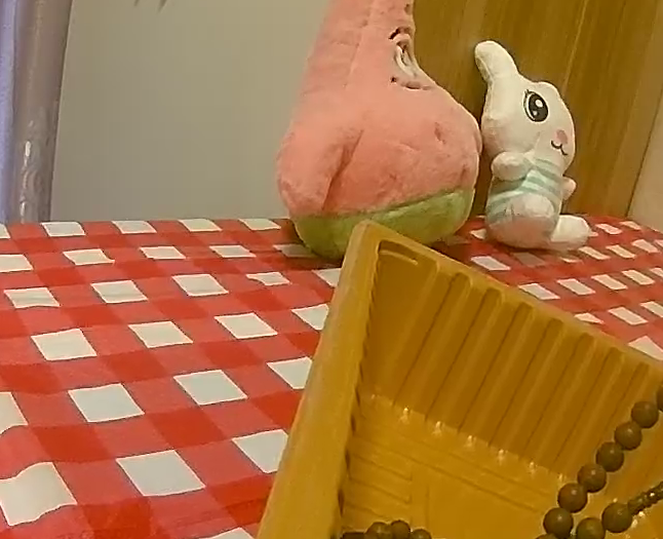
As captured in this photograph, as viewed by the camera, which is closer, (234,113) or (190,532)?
(190,532)

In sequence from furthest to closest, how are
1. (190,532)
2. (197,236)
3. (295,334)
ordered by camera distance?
(197,236) → (295,334) → (190,532)

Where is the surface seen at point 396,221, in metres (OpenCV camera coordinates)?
(0.046, -0.034, 0.538)

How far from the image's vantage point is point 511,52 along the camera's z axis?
0.72 metres

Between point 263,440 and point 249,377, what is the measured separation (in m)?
0.06

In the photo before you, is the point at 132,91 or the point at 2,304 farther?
the point at 132,91

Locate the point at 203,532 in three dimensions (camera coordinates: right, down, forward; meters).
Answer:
(-0.046, 0.094, 0.260)

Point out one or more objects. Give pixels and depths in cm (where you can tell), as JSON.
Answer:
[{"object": "pink star plush", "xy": [381, 113], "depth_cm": 52.6}, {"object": "white rabbit plush", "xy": [530, 154], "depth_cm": 65.6}, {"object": "yellow plastic tray", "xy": [447, 329], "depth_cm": 32.6}, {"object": "brown bead bracelet", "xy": [622, 477]}]

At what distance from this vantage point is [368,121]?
522mm

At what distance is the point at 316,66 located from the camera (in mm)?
562

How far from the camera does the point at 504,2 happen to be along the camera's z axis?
0.69 metres

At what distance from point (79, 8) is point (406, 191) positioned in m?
0.87

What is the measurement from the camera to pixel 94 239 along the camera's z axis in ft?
1.68

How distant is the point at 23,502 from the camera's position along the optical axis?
25.0cm

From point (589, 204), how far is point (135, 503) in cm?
75.6

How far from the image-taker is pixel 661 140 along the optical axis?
909mm

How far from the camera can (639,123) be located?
89.7 centimetres

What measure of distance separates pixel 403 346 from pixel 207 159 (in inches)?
21.21
